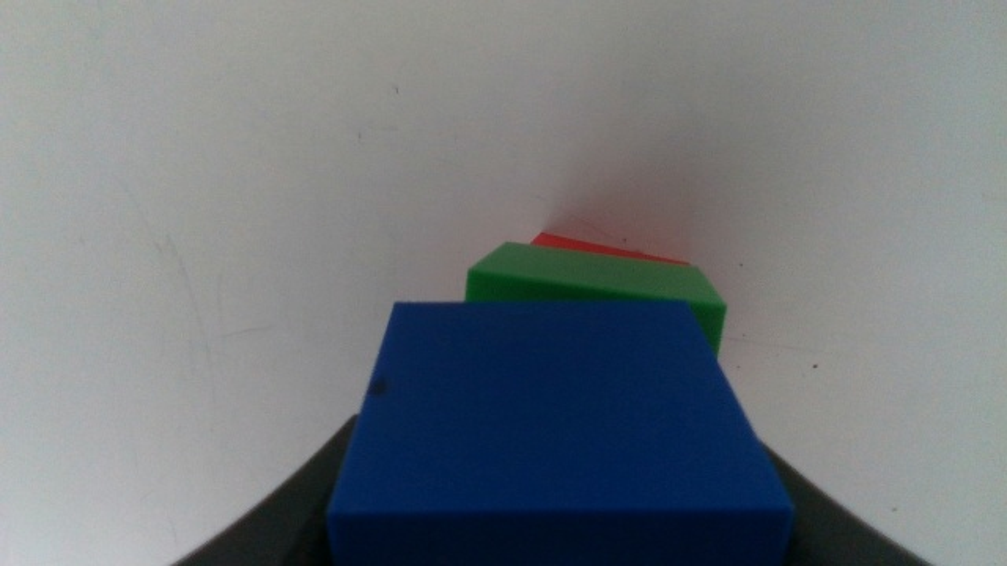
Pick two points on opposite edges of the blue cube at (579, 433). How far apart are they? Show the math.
Real size ≈ 5.0 cm
Edges: (354, 433), (752, 433)
Size in the image = 752 - 354 = 398 px
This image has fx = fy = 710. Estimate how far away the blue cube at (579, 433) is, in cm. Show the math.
Distance from the camera = focal length · real size / size in the image = 710 · 5.0 / 398 = 8.9 cm
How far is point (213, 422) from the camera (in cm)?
25.7
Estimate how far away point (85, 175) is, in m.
0.251
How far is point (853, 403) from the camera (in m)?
0.222
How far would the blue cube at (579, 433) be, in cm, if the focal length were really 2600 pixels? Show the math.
Distance from the camera = focal length · real size / size in the image = 2600 · 5.0 / 398 = 32.7 cm
